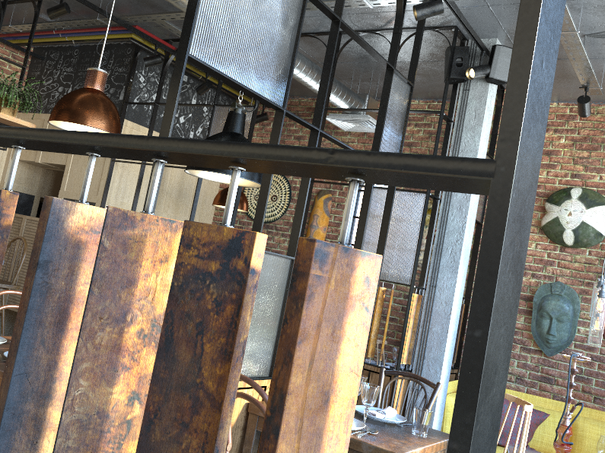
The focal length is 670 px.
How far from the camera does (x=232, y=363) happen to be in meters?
0.43

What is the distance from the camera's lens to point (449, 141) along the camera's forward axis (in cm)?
505

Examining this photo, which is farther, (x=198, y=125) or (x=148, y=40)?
(x=198, y=125)

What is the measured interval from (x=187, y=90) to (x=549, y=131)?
3709 millimetres

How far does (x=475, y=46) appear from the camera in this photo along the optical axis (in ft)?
16.6

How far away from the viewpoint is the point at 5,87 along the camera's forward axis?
17.8ft

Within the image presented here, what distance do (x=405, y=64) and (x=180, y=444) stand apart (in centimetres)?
577

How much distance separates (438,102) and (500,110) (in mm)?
828

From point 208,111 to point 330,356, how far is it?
24.5 ft

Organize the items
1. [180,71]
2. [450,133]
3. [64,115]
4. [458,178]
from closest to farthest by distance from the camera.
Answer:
1. [458,178]
2. [180,71]
3. [64,115]
4. [450,133]

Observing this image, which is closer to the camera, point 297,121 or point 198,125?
point 297,121

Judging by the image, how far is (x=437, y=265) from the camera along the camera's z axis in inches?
195

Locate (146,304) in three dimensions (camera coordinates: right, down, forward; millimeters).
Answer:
(-112, 56, 478)

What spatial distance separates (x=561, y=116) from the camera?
619 centimetres

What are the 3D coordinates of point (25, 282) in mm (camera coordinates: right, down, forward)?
(-211, 43, 499)

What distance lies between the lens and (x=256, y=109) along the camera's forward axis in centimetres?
569

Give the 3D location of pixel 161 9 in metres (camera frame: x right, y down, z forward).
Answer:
(-1.20, -1.85, 5.54)

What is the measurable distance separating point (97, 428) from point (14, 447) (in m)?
0.08

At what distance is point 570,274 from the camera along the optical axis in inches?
234

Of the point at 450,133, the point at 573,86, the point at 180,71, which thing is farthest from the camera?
the point at 573,86

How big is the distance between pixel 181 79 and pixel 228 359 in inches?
86.3

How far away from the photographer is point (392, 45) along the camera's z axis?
4.10m

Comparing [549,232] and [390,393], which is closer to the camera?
[390,393]
